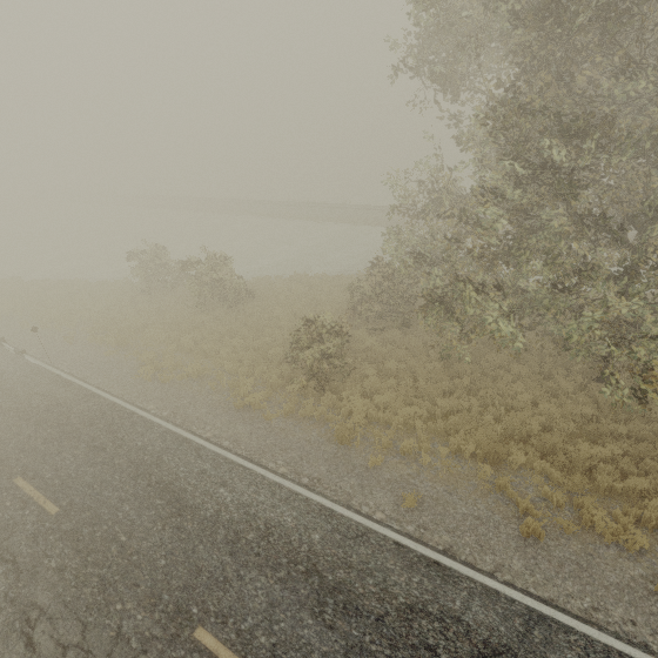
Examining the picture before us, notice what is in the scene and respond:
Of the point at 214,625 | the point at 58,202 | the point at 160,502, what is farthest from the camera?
the point at 58,202

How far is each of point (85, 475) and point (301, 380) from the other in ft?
22.9

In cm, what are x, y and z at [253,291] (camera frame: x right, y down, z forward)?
(-408, -196, 2000)

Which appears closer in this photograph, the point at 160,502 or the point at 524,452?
the point at 160,502

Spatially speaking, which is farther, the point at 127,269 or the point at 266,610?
the point at 127,269

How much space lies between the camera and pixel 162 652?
6.66 meters

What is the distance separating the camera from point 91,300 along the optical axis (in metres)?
22.9

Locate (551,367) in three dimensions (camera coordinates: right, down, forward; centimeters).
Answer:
(814, 141, 1402)

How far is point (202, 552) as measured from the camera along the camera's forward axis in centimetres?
827

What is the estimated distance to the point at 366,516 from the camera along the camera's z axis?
9.08 meters

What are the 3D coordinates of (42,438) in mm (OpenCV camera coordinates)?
(-9224, 3543, 11776)

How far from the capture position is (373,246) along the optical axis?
30449mm

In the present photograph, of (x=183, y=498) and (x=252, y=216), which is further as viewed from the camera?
(x=252, y=216)

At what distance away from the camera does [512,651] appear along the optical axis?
6.56m

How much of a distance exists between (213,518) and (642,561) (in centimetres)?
947

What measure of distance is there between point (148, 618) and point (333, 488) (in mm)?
4793

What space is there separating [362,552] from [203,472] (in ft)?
15.8

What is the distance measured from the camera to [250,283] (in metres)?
23.3

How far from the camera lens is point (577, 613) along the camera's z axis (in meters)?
7.19

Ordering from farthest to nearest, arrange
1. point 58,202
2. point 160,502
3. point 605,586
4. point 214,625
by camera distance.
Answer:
point 58,202, point 160,502, point 605,586, point 214,625

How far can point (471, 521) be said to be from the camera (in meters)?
8.97

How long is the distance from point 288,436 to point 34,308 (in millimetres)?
19547
